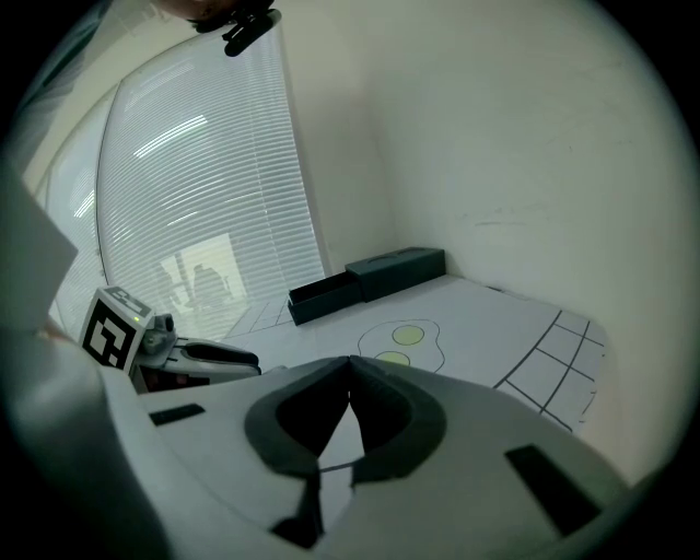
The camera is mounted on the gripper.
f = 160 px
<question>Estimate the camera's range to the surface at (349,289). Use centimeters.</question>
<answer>34.5 centimeters</answer>
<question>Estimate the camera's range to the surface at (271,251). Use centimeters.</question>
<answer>53.8 centimeters</answer>
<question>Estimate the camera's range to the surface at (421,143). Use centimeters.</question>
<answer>32.6 centimeters</answer>
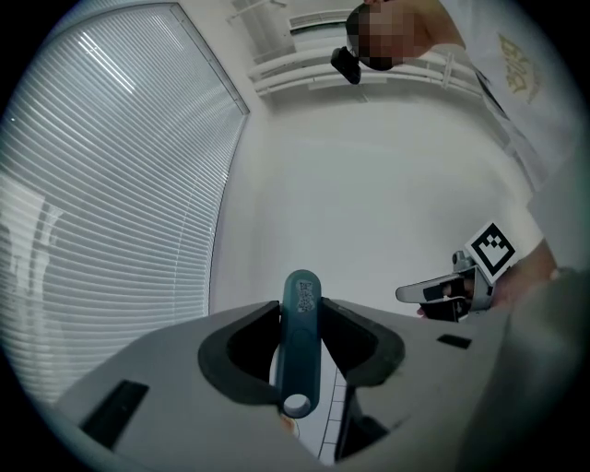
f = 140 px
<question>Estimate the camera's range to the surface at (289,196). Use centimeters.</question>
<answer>87.9 centimeters</answer>
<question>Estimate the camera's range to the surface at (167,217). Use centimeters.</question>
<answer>39.7 centimeters</answer>
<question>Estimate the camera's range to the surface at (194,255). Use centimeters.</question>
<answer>50.2 centimeters</answer>
